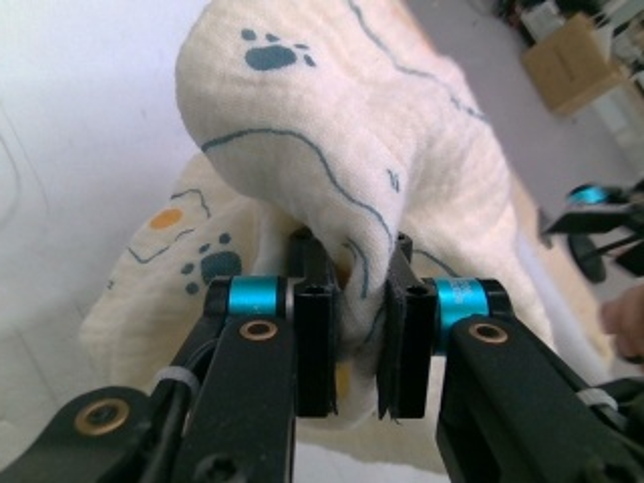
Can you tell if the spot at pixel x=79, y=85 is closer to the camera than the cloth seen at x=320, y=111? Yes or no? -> No.
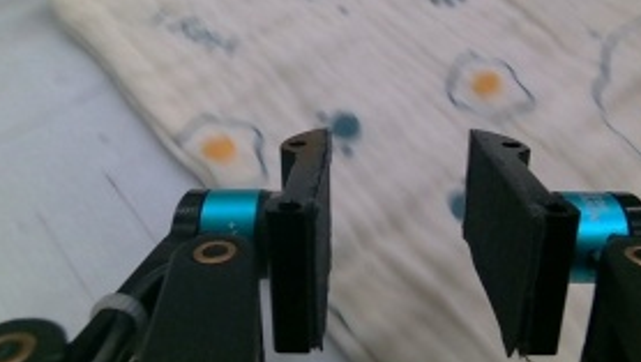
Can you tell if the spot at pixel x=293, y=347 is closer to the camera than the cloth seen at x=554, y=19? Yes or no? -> Yes.
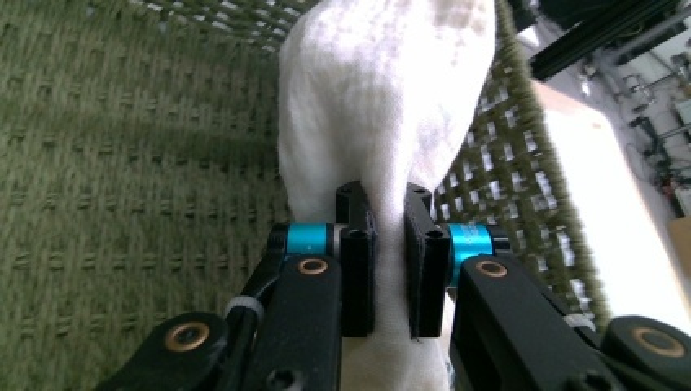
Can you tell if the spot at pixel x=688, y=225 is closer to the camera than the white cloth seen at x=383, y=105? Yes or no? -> No.
